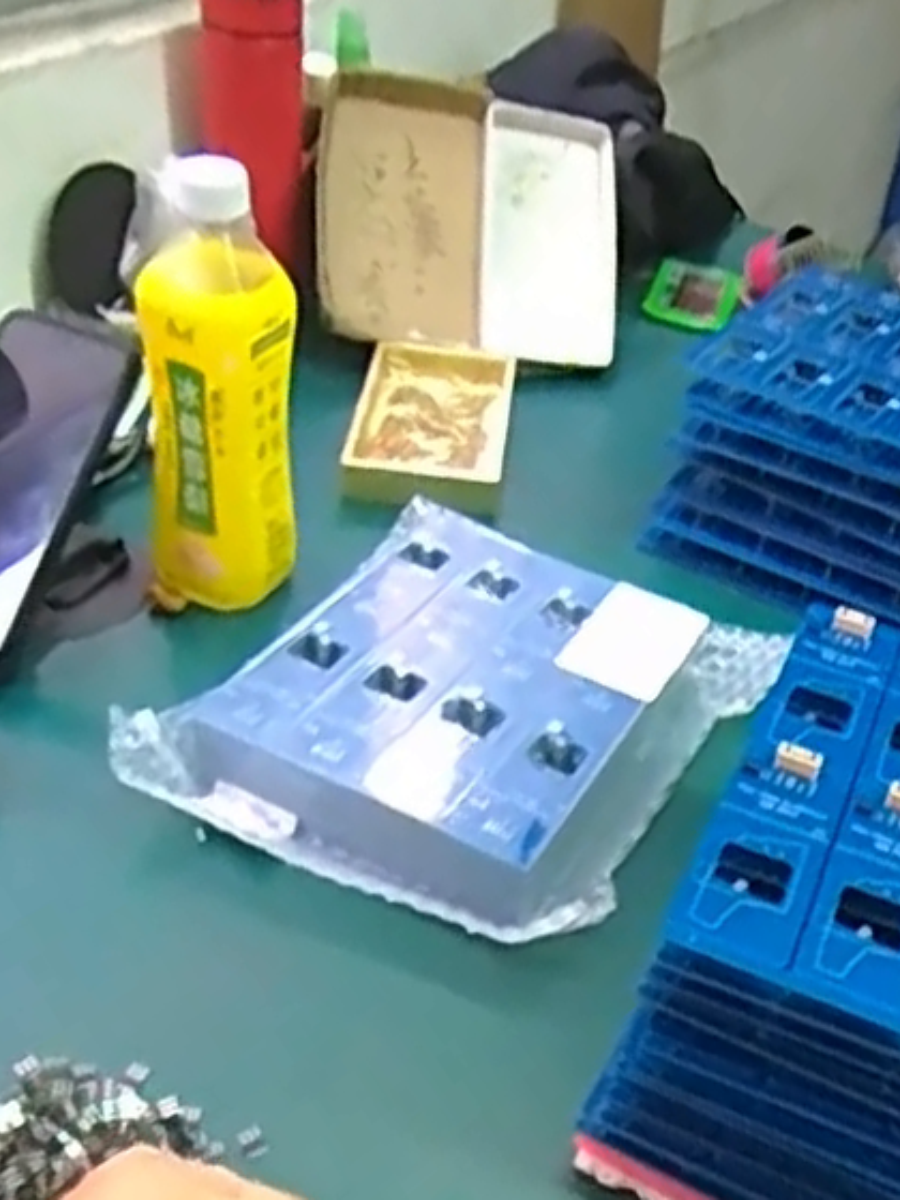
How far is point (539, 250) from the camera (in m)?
0.923
